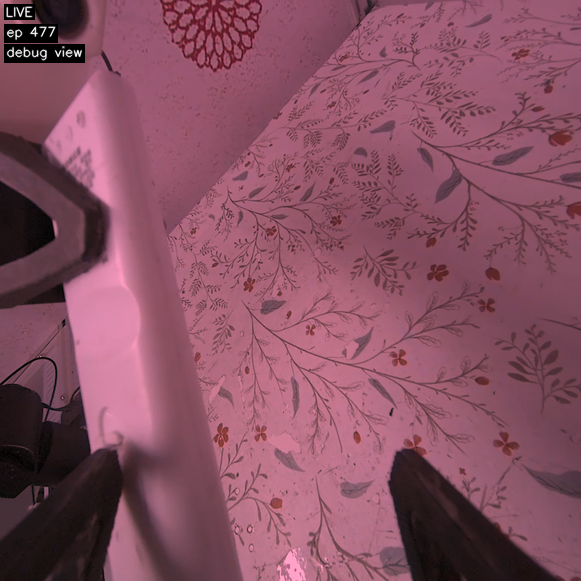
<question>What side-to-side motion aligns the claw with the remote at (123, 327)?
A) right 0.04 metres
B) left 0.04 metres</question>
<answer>B) left 0.04 metres</answer>
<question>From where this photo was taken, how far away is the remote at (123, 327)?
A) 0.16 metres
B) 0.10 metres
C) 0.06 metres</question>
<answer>B) 0.10 metres</answer>
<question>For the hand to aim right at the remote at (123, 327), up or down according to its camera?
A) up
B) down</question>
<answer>A) up</answer>
